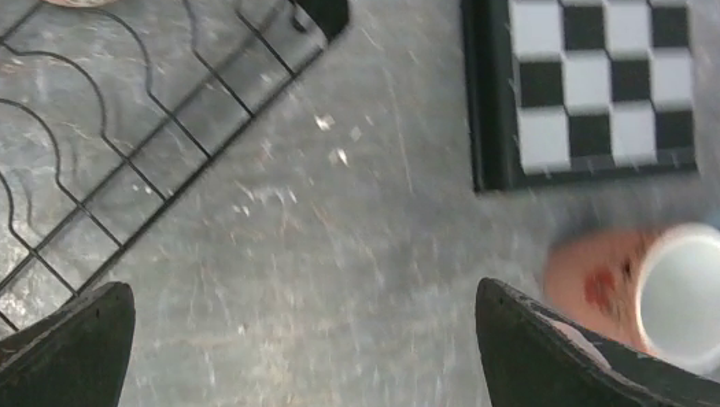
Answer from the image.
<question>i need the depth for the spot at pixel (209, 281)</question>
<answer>14.2 inches</answer>
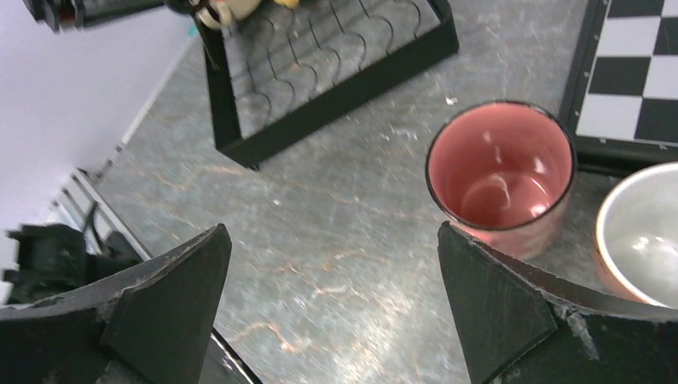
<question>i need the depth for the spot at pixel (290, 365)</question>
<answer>14.5 inches</answer>
